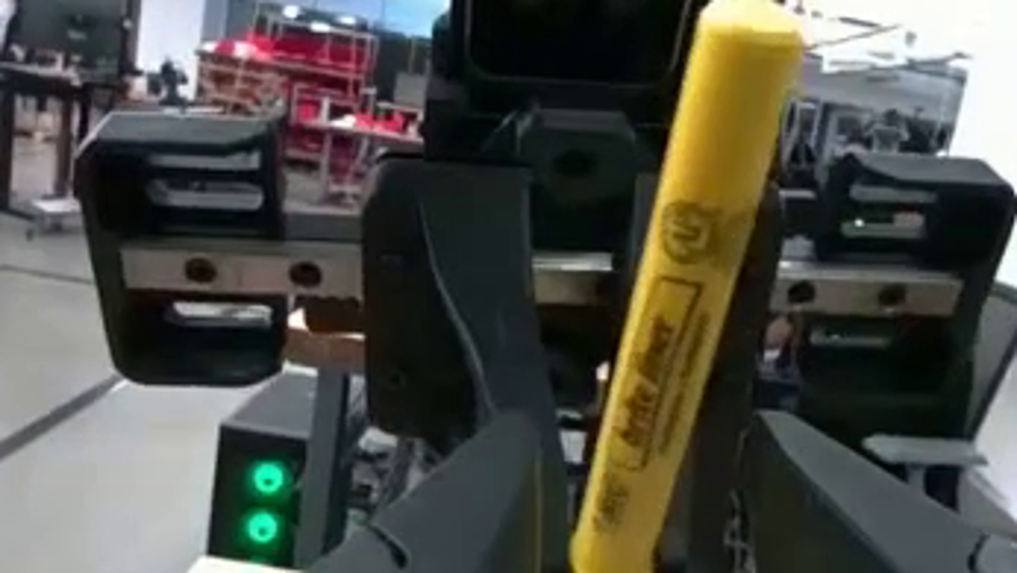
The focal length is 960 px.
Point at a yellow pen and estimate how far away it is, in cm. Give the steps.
Pixel: (648, 442)
Endpoints: (613, 382), (698, 403)
Span in the image = sqrt((698 - 613)^2 + (403 - 382)^2) = 88 px
Physical span ≈ 1.0 cm
Depth = focal length * physical span / span in the image = 960 * 1.0 / 88 = 10.9 cm
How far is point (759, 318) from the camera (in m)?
0.19
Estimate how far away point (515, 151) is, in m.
0.20
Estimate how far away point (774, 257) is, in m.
0.19
